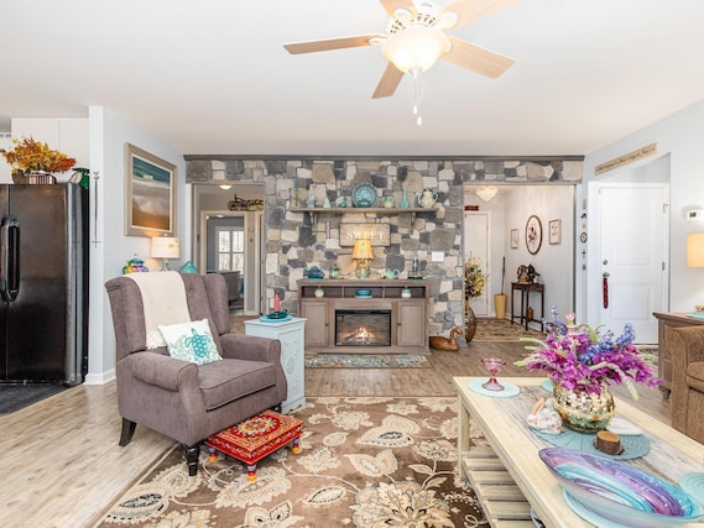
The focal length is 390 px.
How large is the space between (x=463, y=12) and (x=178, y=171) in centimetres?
433

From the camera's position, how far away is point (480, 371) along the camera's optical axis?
3862 millimetres

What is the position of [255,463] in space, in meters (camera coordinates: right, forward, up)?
(-0.48, 1.93, -0.99)

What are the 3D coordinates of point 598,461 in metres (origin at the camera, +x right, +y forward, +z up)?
(0.70, 1.07, -0.56)

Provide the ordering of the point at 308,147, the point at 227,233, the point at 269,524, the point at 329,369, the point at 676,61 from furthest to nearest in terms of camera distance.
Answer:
the point at 227,233, the point at 308,147, the point at 329,369, the point at 676,61, the point at 269,524

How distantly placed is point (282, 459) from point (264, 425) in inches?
8.5

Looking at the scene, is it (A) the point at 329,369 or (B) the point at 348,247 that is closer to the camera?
(A) the point at 329,369

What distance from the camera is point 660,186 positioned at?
437 cm

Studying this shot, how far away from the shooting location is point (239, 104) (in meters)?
3.45

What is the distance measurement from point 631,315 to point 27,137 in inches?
269

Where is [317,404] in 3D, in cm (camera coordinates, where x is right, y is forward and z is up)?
(-26, 293, -107)

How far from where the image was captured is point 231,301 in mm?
8625

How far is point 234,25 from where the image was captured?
7.49ft

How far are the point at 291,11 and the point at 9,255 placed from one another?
3.14m

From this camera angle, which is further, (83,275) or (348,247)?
(348,247)

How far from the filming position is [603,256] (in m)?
4.50

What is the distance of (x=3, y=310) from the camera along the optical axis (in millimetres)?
3400

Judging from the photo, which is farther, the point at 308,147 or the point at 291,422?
the point at 308,147

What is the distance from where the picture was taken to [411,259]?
5128 millimetres

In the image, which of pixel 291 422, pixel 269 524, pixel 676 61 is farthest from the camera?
pixel 676 61

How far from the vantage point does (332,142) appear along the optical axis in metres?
4.54

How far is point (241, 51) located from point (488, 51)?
63.2 inches

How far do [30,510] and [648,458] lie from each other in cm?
245
